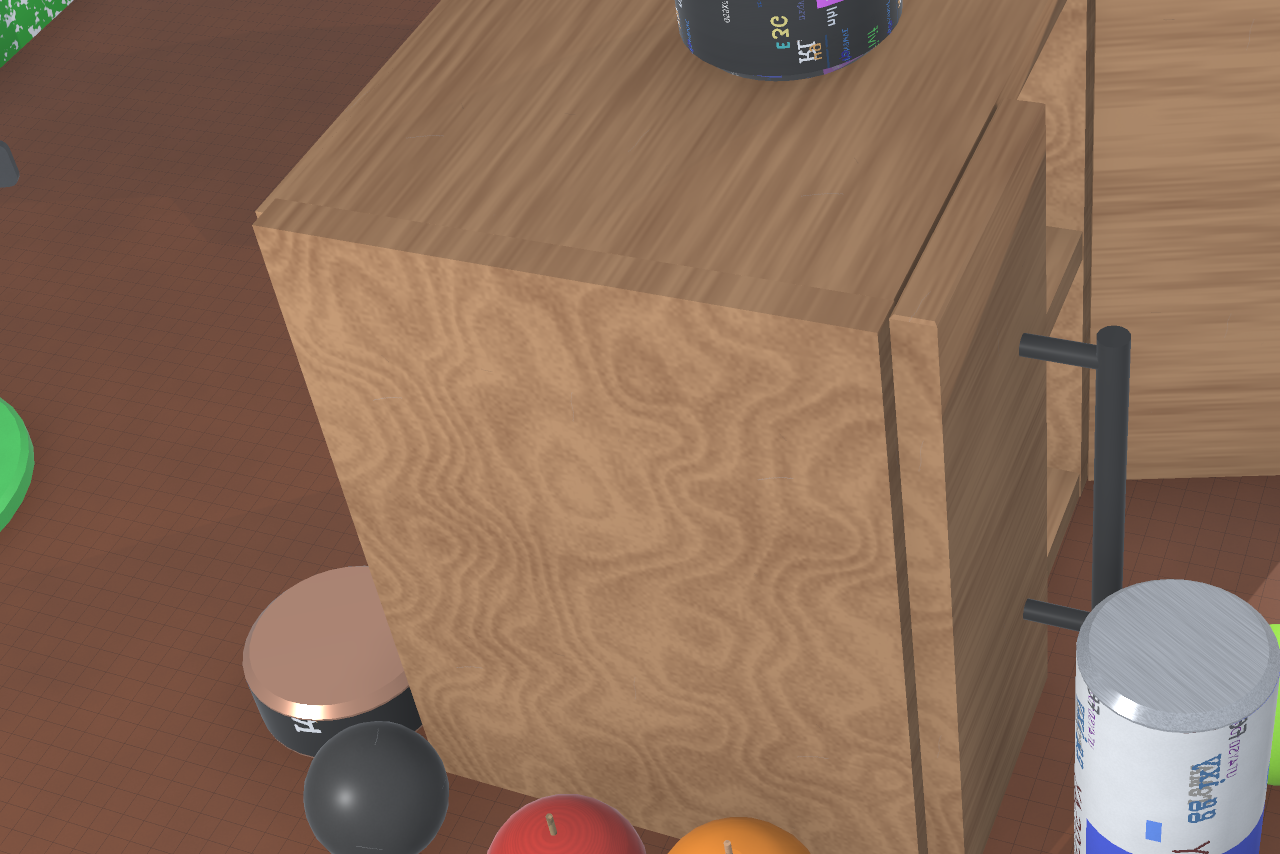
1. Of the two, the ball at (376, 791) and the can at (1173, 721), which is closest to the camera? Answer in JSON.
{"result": "can"}
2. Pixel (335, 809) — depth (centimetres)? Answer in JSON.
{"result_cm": 75.6}
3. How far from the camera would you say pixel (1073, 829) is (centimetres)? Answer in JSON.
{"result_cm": 75.8}
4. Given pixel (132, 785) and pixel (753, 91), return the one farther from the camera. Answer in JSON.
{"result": "pixel (132, 785)"}
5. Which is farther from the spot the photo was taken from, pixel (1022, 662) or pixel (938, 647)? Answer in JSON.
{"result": "pixel (1022, 662)"}
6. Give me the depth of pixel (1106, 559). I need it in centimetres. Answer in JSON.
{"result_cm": 69.9}
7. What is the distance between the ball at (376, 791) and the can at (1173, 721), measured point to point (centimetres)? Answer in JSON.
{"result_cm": 29.7}
